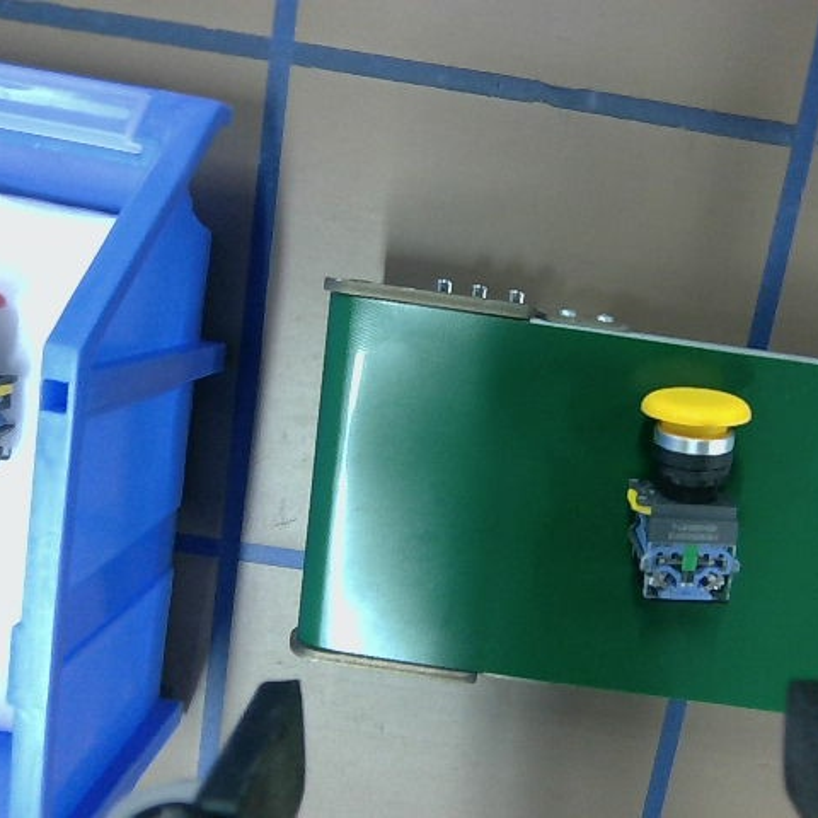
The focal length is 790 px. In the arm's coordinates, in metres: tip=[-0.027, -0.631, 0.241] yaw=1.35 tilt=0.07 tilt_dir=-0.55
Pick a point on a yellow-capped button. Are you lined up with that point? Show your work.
Yellow-capped button: pixel (687, 409)
Spot straight below the gripper: (529, 482)
Offset right in the image ≈ 0.060 m
Offset up in the image ≈ 0.033 m
Image right, in the arm's axes = (cos(yaw), sin(yaw)) = (cos(1.35), sin(1.35)) = (0.219, 0.976)
Image up, in the arm's axes = (-sin(yaw), cos(yaw)) = (-0.976, 0.219)
Move = offset right * image right + offset up * image up = 0.060 * (0.219, 0.976) + 0.033 * (-0.976, 0.219) = (-0.019, 0.066) m
New position = tip + move = (-0.027, -0.631) + (-0.019, 0.066) = (-0.046, -0.565) m
Length of the move = sqrt((-0.019)^2 + 0.066^2) = 0.069 m
Lined up (within 0.02 m)? 0.069 >= 0.02, so no
